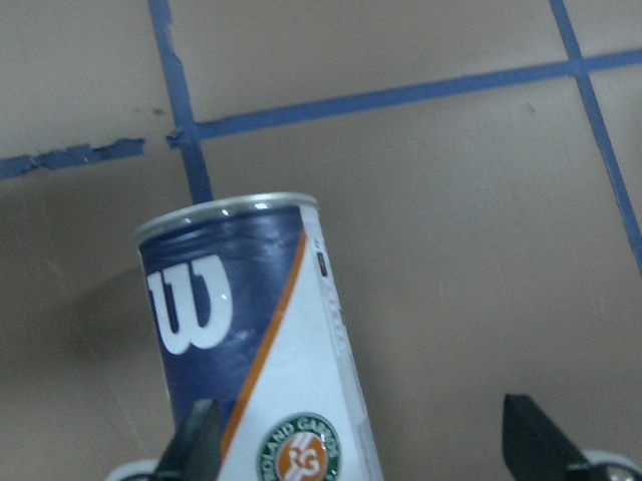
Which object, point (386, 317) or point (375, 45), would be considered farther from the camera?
point (375, 45)

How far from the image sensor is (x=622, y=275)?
0.27m

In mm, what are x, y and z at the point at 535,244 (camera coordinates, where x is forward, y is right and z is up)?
(260, 117, -4)

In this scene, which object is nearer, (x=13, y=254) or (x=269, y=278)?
(x=269, y=278)

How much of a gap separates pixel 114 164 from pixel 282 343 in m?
0.14

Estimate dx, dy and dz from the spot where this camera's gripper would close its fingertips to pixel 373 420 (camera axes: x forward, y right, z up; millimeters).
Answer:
(70, 12, -31)

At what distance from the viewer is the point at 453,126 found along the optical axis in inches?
10.31

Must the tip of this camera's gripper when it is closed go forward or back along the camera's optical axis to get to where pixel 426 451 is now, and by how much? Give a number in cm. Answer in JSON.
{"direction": "forward", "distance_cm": 7.2}

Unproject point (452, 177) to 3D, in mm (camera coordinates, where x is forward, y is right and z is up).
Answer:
(257, 70, 33)

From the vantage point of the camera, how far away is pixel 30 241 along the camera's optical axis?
214 millimetres

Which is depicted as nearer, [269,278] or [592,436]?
[269,278]

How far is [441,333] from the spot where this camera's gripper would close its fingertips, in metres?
0.10

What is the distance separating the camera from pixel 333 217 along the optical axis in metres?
0.24

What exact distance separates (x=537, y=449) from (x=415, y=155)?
0.17 metres

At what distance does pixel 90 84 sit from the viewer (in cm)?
22.9

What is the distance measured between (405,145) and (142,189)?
0.456 ft

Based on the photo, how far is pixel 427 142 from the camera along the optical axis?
25.7cm

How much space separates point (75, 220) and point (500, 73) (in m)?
0.24

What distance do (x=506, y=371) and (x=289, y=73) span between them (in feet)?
0.64

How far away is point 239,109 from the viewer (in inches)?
9.49

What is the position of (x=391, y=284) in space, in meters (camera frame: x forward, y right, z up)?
(0.242, 0.034, -0.024)

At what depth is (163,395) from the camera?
214 millimetres

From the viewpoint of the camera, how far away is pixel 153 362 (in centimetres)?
21.6

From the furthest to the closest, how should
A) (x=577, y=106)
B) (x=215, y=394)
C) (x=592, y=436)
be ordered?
(x=577, y=106)
(x=592, y=436)
(x=215, y=394)

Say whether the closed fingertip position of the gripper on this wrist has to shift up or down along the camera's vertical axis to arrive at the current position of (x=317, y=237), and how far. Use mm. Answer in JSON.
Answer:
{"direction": "up", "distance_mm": 60}

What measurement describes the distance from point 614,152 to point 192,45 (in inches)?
9.87

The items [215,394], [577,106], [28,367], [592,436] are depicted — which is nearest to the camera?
[215,394]
